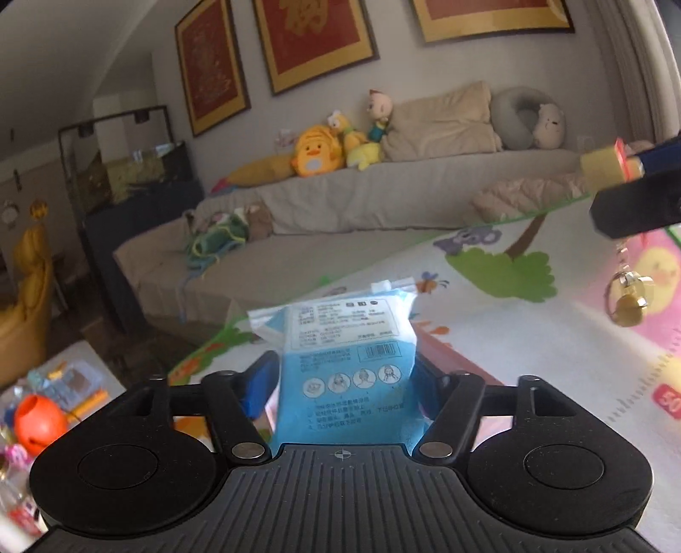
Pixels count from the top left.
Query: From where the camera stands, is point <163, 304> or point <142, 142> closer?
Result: Point <163, 304>
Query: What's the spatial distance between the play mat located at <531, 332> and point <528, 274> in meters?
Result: 0.18 m
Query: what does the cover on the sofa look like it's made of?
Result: some kind of light fabric
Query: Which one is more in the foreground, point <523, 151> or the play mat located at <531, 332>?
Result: The play mat located at <531, 332>
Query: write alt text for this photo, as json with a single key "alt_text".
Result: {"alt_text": "a black robot gripper holding a blue and white packet in a living room, with a sofa, plush toys and framed red and gold art behind it"}
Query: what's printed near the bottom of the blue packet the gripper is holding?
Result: there's a row of four round white icons with little drawings in them.
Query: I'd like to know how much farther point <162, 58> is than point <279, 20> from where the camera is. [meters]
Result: 0.62 m
